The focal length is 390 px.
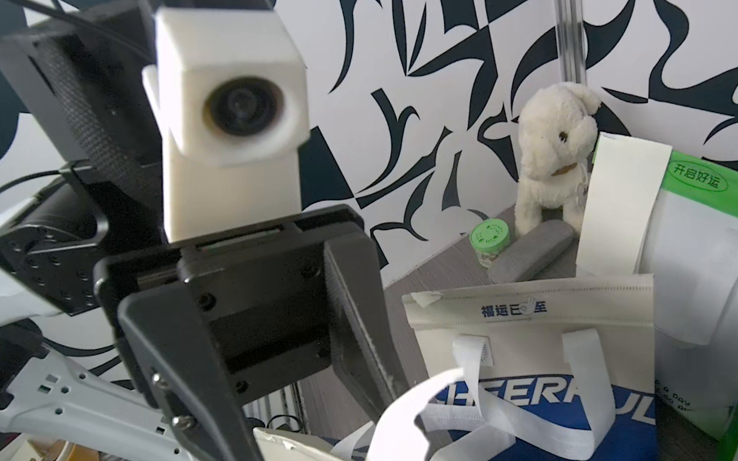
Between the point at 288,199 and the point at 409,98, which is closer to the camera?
the point at 288,199

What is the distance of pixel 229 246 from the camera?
15.8 centimetres

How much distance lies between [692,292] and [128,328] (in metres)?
0.385

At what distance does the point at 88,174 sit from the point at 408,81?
541mm

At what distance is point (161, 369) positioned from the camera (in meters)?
0.129

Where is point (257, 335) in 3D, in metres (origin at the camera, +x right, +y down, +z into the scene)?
(-0.046, 0.042, 0.171)

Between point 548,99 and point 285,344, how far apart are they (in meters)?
0.522

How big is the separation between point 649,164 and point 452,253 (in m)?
0.436

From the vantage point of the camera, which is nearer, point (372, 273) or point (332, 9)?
point (372, 273)

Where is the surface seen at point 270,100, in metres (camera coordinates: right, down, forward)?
(-0.027, -0.034, 0.120)

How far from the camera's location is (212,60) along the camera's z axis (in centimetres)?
10.7

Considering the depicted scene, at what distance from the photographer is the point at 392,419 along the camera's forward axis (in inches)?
4.00

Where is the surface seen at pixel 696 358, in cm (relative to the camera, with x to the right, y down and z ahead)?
(29.8, 10.8, 31.2)

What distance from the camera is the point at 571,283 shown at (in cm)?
26.9

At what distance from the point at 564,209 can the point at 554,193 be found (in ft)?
0.152

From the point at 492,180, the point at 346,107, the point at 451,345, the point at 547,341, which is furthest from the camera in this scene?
the point at 492,180

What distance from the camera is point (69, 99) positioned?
0.604 ft

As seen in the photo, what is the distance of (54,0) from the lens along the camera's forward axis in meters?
0.511

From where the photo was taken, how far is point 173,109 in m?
0.113

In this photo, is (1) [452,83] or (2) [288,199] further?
(1) [452,83]

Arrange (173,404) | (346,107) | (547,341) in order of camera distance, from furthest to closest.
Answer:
(346,107) → (547,341) → (173,404)

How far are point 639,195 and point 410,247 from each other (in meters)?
0.518

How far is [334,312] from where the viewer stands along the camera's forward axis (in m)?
0.172
